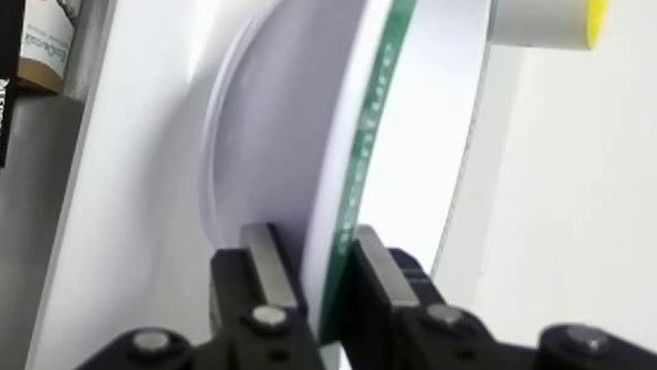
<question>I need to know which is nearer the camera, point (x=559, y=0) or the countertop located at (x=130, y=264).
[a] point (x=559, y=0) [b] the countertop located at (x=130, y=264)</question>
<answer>[b]</answer>
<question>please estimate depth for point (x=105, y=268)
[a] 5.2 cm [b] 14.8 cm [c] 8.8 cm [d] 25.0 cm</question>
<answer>[d]</answer>
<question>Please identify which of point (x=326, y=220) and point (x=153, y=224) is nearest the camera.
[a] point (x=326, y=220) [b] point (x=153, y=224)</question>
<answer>[a]</answer>
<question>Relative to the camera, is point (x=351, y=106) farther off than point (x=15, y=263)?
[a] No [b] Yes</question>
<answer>[a]</answer>
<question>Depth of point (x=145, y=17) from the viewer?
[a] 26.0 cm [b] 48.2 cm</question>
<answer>[a]</answer>
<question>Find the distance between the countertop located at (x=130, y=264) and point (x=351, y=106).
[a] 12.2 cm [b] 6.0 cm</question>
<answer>[a]</answer>
